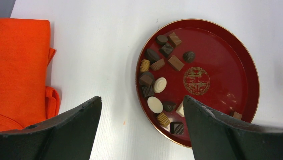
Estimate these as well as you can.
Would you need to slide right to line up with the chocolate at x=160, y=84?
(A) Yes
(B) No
A
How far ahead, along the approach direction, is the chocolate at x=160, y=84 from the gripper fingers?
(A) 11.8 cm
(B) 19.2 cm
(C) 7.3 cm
A
